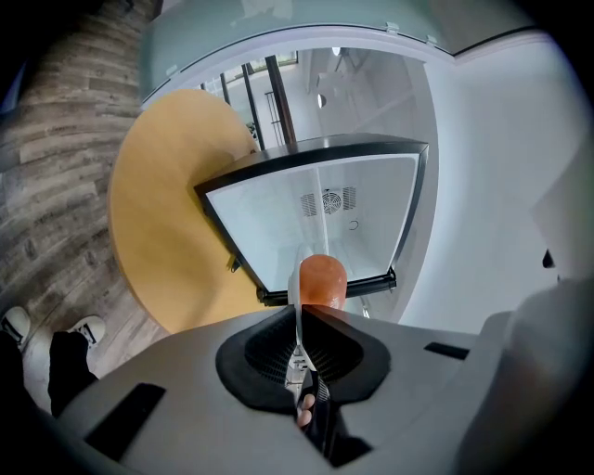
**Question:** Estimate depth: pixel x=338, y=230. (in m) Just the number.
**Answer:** 0.568

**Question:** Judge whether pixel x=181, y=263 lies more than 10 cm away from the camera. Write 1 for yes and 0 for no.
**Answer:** 1

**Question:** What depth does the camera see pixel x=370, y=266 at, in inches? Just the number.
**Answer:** 18.0

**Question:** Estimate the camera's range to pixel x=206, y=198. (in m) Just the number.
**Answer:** 0.243

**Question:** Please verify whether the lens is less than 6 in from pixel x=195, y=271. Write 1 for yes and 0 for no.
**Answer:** 0

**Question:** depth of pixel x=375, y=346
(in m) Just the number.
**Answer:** 0.051

